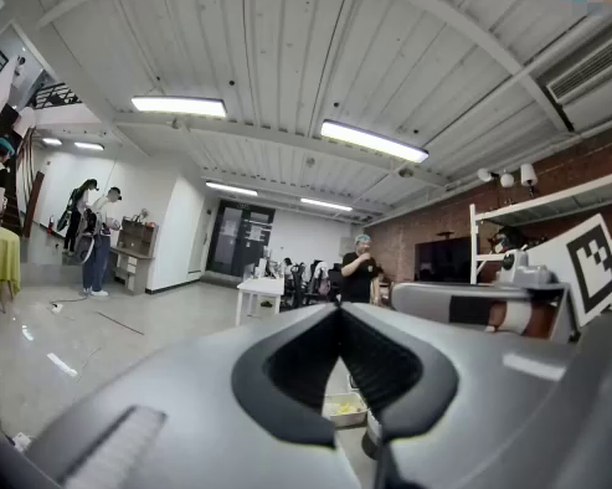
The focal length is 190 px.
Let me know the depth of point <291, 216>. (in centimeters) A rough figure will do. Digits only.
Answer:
506
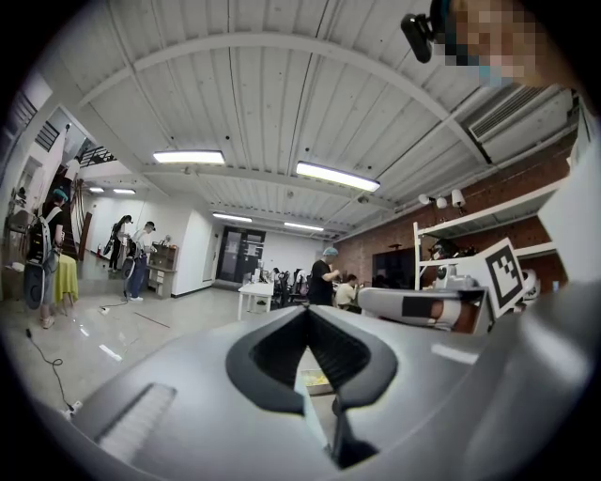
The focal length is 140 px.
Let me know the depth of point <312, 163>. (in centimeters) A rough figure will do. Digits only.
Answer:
165
